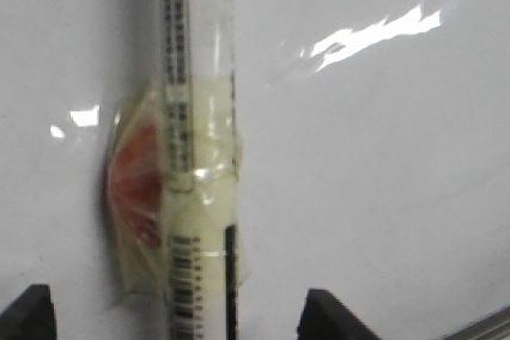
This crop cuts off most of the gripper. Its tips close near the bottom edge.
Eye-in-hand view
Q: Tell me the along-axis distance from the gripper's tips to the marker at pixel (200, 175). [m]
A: 0.008 m
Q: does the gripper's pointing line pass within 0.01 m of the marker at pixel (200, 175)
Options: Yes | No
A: No
